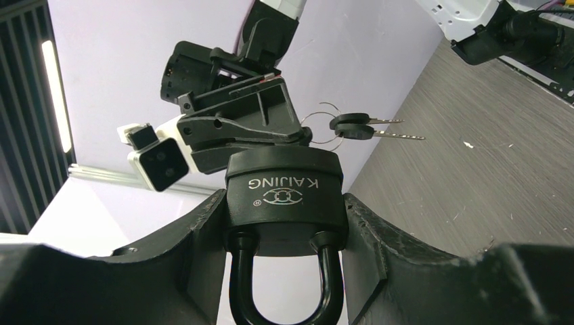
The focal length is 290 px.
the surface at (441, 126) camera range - 0.682 m
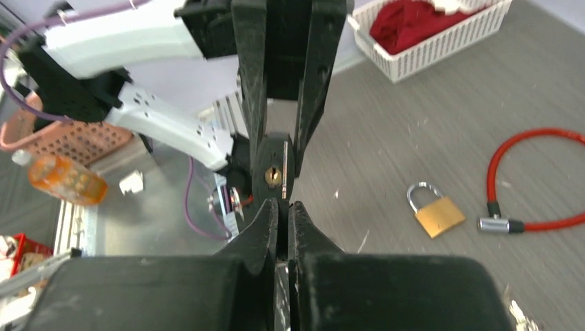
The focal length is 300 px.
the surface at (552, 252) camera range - 0.448 m
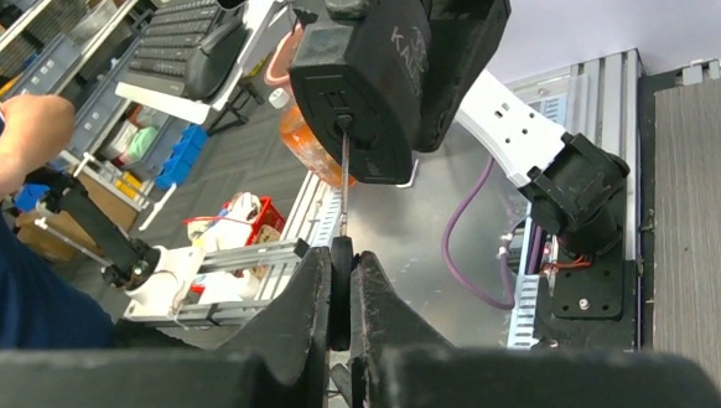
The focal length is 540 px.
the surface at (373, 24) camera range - 0.142 m
